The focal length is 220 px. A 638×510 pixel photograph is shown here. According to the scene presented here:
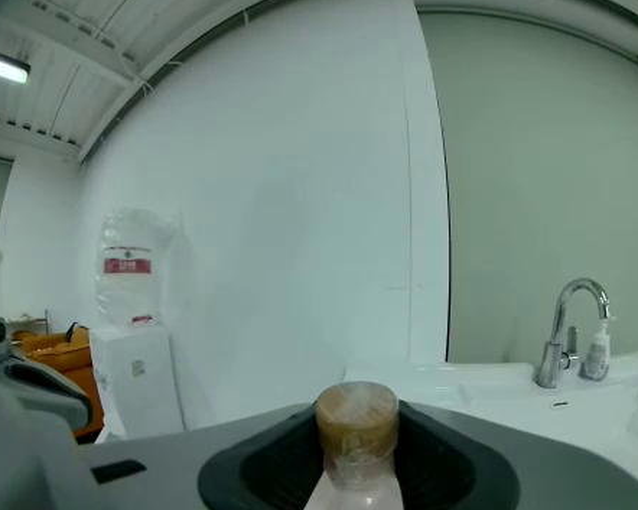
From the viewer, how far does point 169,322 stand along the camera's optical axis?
87.5 centimetres

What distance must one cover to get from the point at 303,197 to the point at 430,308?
1.550 feet

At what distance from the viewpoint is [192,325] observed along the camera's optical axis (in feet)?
2.645

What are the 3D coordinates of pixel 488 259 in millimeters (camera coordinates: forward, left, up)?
(540, -507, 3)

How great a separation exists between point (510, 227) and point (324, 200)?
0.580m

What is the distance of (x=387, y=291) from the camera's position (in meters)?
0.522

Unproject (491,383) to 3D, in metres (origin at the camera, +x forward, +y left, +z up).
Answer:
(0.356, -0.402, -0.295)

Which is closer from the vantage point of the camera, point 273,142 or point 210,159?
point 273,142

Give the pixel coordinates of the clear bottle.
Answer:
[357,489]

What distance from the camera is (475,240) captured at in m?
0.564

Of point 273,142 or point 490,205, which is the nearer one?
point 490,205

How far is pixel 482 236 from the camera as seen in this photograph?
557 millimetres

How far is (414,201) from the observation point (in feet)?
1.716

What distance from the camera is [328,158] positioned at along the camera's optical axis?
642 millimetres

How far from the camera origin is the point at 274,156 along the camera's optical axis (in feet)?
2.380

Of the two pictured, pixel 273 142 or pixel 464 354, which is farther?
pixel 273 142

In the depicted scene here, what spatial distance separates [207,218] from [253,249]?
275 millimetres

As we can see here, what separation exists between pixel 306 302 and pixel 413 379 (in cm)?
35.1
